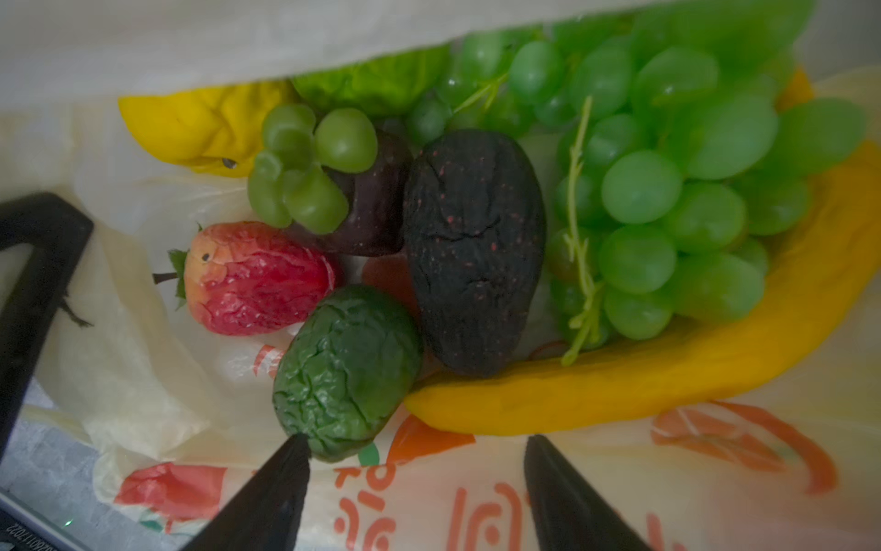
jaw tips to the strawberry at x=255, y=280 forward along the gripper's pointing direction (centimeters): 5
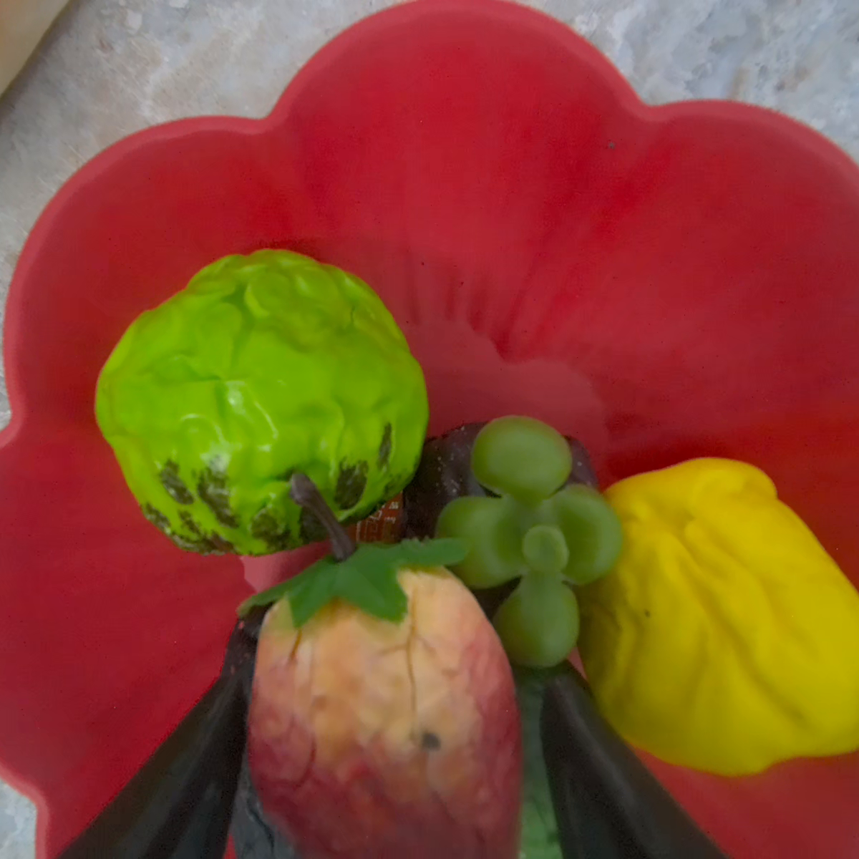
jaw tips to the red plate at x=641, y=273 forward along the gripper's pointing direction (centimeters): 8
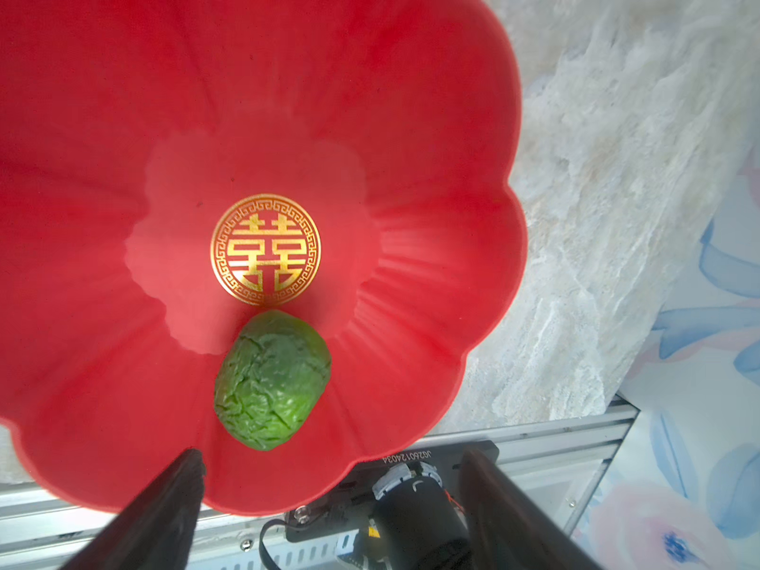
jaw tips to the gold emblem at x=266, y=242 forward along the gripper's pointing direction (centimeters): 10
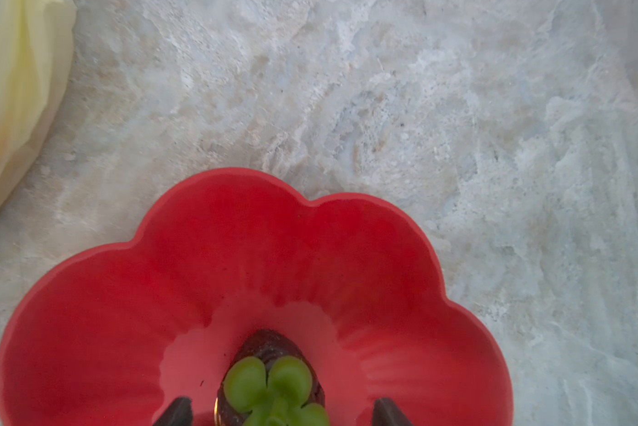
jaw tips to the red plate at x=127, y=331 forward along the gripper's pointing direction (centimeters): 7
